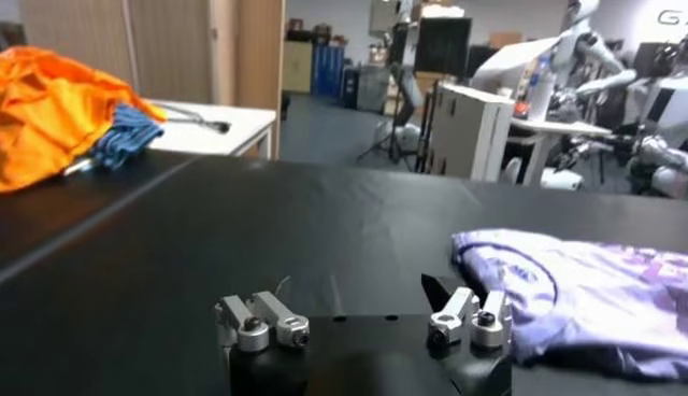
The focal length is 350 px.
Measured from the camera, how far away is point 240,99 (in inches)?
87.87

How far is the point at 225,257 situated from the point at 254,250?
0.036 meters

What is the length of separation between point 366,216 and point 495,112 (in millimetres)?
993

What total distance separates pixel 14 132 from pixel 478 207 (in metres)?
0.740

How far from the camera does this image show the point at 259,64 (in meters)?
2.074

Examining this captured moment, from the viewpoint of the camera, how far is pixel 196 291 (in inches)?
13.86

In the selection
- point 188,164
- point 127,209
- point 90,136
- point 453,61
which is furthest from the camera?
point 453,61

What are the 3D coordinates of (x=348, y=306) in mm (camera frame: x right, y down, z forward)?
(3, 107, 353)

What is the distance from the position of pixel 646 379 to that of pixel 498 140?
3.873ft

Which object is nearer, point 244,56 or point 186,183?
point 186,183

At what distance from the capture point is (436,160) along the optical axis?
1882 mm

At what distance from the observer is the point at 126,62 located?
5.846ft

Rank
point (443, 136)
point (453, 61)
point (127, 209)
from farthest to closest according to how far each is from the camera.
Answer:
point (453, 61) > point (443, 136) > point (127, 209)

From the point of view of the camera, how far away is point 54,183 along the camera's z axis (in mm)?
550

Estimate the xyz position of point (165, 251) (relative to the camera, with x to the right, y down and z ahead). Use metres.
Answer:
(-0.212, 0.061, 0.412)

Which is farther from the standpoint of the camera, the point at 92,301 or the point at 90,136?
the point at 90,136

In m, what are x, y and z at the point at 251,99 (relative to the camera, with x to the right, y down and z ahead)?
(-0.586, -0.615, 2.186)

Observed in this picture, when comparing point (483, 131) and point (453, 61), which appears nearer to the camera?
point (483, 131)

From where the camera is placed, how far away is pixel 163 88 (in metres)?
1.847

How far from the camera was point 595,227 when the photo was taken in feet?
1.962

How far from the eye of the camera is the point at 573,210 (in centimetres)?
66.1

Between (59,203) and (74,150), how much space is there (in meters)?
0.119

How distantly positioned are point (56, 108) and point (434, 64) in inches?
79.87
